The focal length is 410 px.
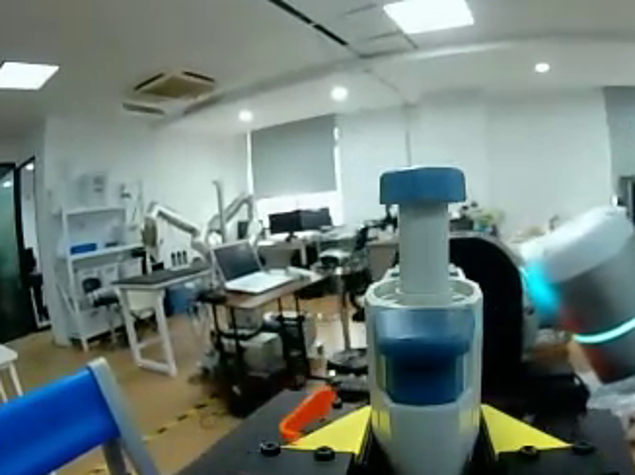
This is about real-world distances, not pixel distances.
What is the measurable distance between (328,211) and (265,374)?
142.38 inches

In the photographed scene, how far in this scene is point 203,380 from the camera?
290.0cm

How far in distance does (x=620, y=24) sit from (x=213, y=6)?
10.644 ft

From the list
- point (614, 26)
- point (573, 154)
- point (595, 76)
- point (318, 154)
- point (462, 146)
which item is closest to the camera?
point (614, 26)

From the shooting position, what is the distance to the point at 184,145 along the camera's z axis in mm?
5747

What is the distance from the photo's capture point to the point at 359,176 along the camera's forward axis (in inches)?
229.24

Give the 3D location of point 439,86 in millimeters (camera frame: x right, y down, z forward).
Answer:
(1403, -1859, 4646)

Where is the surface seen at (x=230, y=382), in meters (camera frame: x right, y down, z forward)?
(-0.575, 0.884, 2.450)

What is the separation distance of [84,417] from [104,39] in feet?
10.555

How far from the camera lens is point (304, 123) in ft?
20.239

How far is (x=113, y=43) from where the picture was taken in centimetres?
275.0

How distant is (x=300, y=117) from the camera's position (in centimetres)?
605.6

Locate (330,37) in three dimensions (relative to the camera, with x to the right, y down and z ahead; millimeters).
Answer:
(30, -1724, 3310)

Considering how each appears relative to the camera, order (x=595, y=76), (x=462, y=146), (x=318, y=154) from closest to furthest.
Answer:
(x=595, y=76)
(x=462, y=146)
(x=318, y=154)

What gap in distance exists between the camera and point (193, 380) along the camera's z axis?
114.60 inches

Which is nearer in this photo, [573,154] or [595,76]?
[595,76]

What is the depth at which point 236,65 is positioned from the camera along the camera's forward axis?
3.791 metres

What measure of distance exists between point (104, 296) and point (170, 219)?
1891mm

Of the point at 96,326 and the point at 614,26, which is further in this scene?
the point at 96,326

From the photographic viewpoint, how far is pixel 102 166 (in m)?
4.592

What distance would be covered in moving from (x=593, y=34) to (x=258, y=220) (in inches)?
135.88

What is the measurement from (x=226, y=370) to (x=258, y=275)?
0.617m

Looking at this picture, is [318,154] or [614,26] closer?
[614,26]
